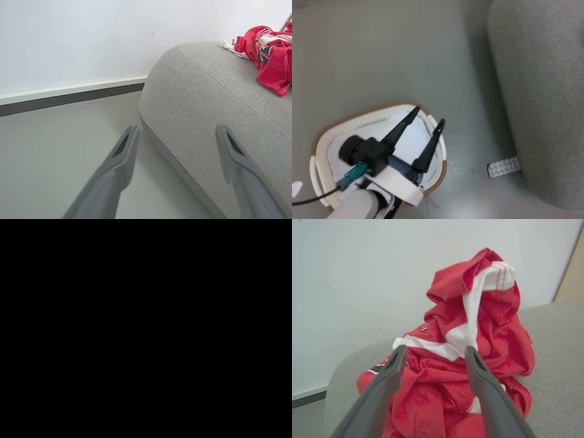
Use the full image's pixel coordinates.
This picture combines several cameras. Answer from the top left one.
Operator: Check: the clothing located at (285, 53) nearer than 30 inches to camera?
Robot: yes
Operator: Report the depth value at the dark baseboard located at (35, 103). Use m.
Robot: From the viewpoint of this photo, the dark baseboard located at (35, 103) is 0.603 meters away.
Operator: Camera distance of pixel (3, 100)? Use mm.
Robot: Pixel (3, 100) appears at a camera distance of 534 millimeters.
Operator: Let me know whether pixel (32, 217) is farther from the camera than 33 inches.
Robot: no
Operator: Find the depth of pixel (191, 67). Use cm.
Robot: The camera sees pixel (191, 67) at a depth of 41.8 centimeters.
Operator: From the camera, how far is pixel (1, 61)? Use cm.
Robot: Looking through the camera, pixel (1, 61) is about 48.5 centimeters away.
